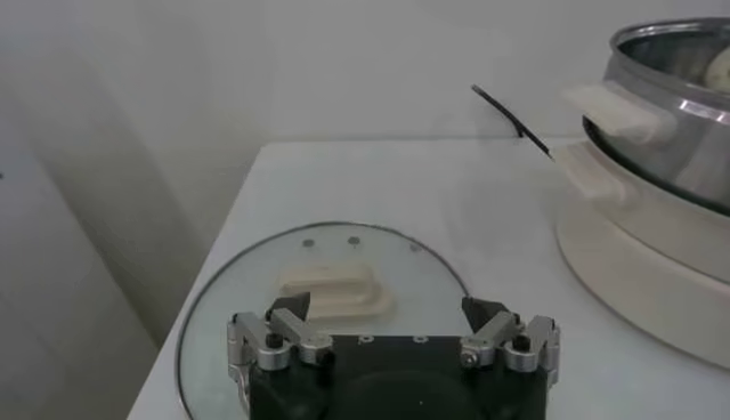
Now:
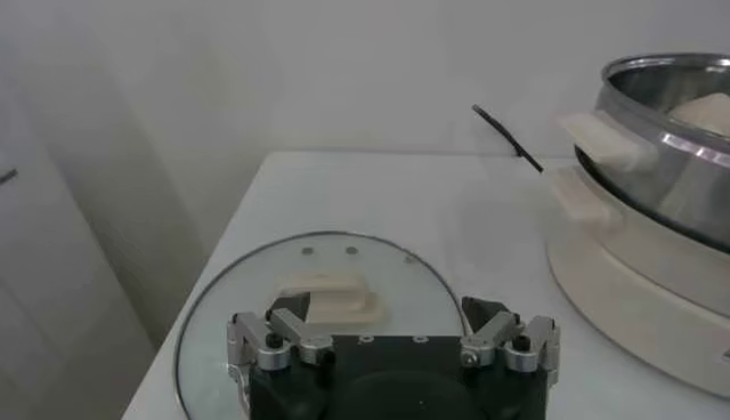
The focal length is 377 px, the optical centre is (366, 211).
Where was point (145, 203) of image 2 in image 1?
[139, 201]
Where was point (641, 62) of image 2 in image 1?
[650, 29]
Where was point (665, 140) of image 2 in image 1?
[682, 108]
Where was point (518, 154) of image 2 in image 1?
[521, 135]
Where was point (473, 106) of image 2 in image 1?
[472, 86]
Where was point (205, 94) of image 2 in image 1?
[195, 85]
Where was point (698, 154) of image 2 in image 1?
[718, 120]
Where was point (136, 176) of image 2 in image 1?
[128, 174]
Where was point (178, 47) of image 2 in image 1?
[164, 37]
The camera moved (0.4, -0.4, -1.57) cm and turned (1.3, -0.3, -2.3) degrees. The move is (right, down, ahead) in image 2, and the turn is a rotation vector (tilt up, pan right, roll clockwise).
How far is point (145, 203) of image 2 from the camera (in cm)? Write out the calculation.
Same point in image 1: (139, 201)
Lens distortion: small
With the camera's turn undone = (139, 201) rotated by (-1.3, 0.3, 2.3) degrees = (142, 201)
Disparity in x = 142 - 145 = -3 px, too small to triangulate
Depth by eye ≈ 75.3 cm
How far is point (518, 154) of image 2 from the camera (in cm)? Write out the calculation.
Same point in image 1: (521, 135)
Lens distortion: small
With the camera's turn undone = (521, 135) rotated by (-1.3, 0.3, 2.3) degrees = (525, 150)
Disparity in x = 525 - 518 = 7 px, too small to triangulate
Depth by eye ≈ 65.8 cm
